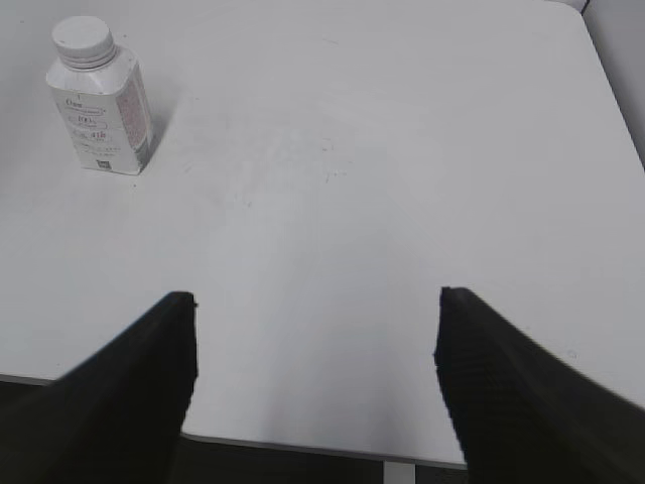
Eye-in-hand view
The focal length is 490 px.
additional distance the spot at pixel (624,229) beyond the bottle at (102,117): 0.07 m
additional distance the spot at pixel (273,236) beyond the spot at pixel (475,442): 0.32 m
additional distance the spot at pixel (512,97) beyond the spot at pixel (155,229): 0.14 m
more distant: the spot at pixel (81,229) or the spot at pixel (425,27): The spot at pixel (425,27)
